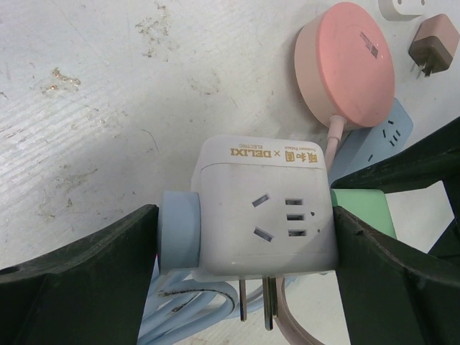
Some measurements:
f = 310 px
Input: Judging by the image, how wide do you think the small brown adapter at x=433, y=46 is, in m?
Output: 0.052 meters.
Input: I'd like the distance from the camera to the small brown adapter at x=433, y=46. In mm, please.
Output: 313 millimeters.
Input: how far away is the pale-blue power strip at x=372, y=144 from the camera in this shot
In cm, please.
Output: 27.9 centimeters.
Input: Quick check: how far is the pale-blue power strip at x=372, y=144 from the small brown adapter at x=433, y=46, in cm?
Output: 13.2 centimeters.
